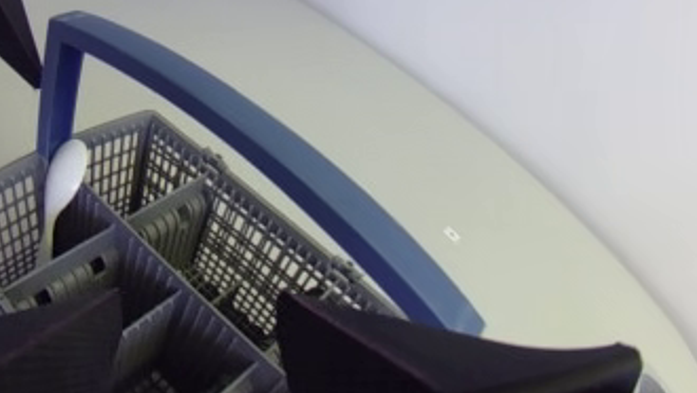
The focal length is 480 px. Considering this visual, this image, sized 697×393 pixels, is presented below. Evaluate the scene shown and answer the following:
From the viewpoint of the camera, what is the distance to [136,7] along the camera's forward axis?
609mm

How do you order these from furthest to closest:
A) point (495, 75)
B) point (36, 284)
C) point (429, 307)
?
1. point (495, 75)
2. point (36, 284)
3. point (429, 307)

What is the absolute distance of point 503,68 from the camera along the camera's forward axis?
694 mm

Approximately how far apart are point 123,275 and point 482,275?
0.376 meters

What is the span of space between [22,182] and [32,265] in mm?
67

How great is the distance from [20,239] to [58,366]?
211 millimetres

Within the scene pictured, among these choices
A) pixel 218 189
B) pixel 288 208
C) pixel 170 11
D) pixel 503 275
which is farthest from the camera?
pixel 170 11

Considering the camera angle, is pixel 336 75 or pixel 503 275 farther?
pixel 336 75

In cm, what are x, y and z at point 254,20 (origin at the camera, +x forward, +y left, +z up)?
(70.5, 13.7, 27.6)

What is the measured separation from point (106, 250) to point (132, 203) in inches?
3.66

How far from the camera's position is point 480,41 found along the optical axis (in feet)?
2.285

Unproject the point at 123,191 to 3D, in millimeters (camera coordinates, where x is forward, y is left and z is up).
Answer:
(298, 150, 3)

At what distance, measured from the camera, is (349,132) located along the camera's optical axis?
57.9 centimetres

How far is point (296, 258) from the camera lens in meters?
0.271

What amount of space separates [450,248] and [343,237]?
38.7 cm

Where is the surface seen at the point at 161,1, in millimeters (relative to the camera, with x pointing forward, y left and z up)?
(649, 272, 302)

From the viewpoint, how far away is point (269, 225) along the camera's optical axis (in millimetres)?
275

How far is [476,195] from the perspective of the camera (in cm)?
59.8

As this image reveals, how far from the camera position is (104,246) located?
0.219 m

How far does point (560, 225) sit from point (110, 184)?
591mm

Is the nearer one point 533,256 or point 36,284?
point 36,284

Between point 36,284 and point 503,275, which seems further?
point 503,275

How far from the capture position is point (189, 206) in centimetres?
27.1
